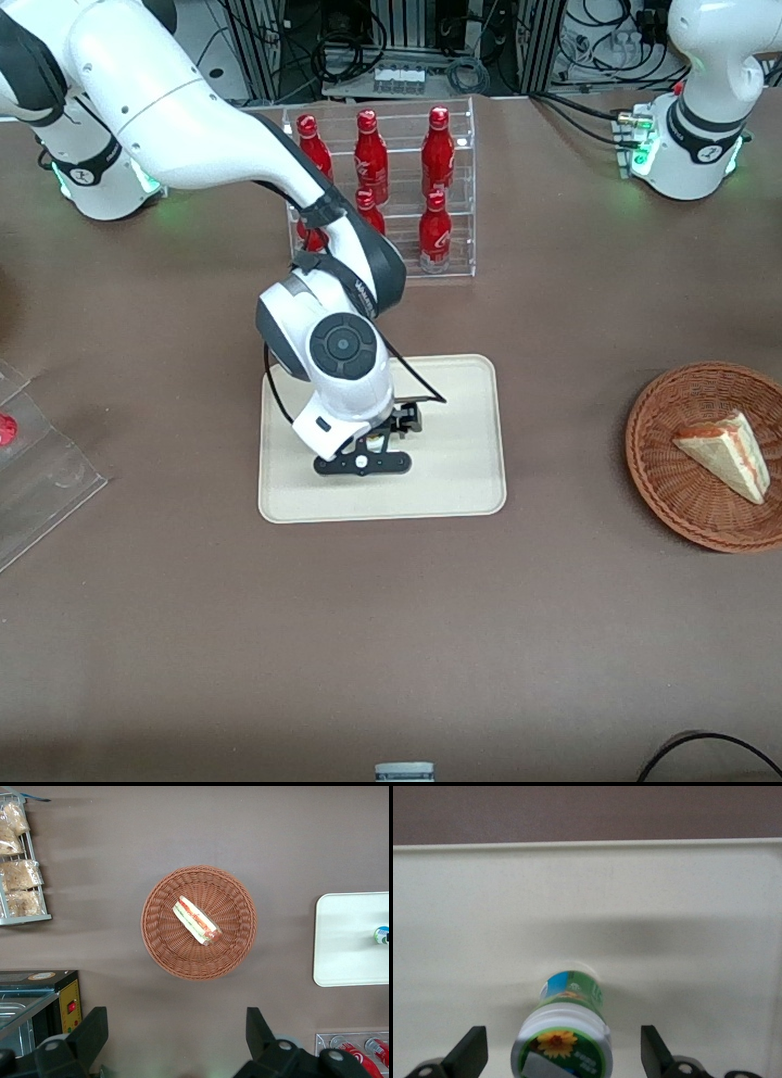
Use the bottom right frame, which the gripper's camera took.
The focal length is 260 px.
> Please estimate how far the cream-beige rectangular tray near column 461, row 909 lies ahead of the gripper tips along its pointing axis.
6.1 cm
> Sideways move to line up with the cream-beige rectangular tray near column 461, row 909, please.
Left: 8.5 cm
